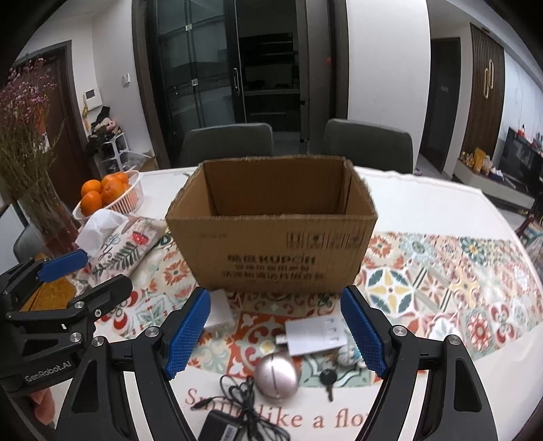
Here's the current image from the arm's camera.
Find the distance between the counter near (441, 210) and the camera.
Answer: 430 mm
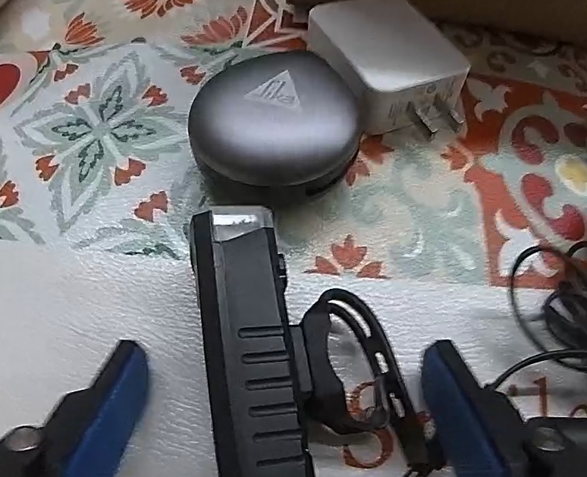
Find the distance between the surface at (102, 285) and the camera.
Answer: 133 mm
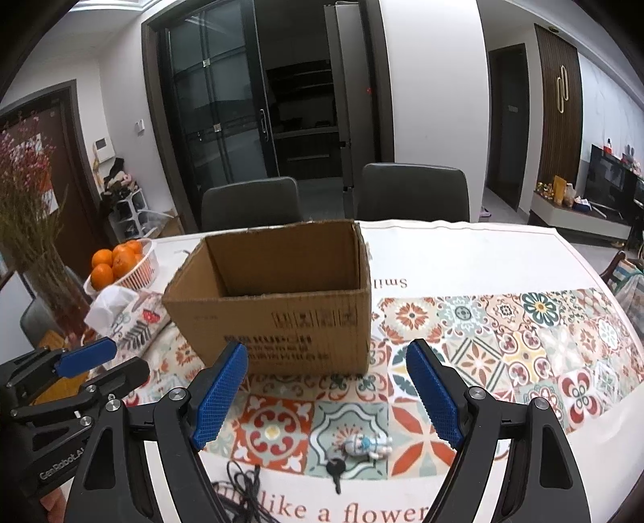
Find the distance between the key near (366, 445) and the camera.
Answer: 213 mm
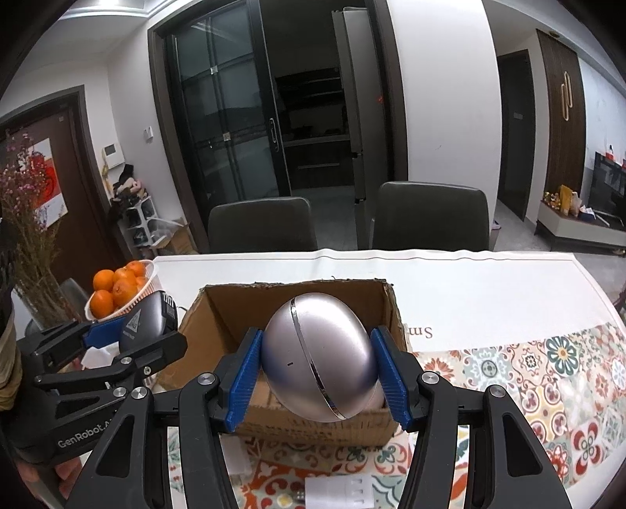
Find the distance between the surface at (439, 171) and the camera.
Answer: 1139 mm
